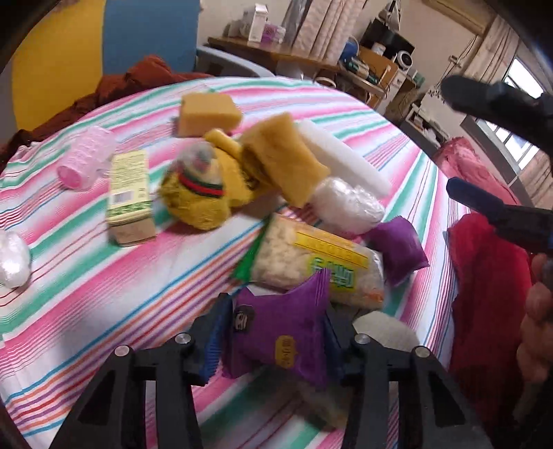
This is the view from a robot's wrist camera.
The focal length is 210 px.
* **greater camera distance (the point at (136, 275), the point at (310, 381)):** The point at (136, 275).
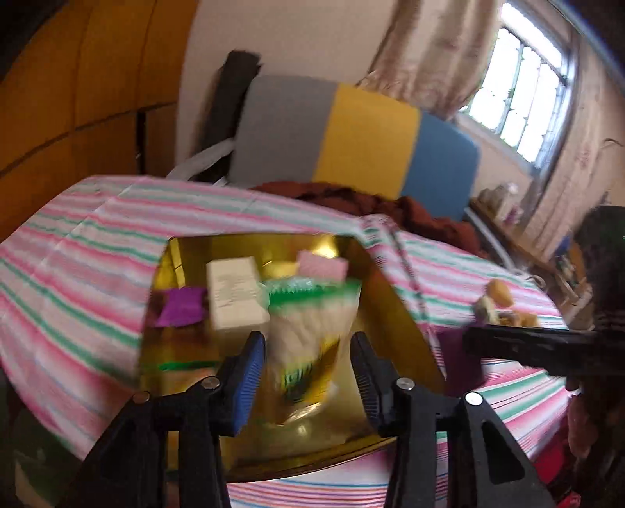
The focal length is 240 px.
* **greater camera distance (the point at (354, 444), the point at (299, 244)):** The point at (299, 244).
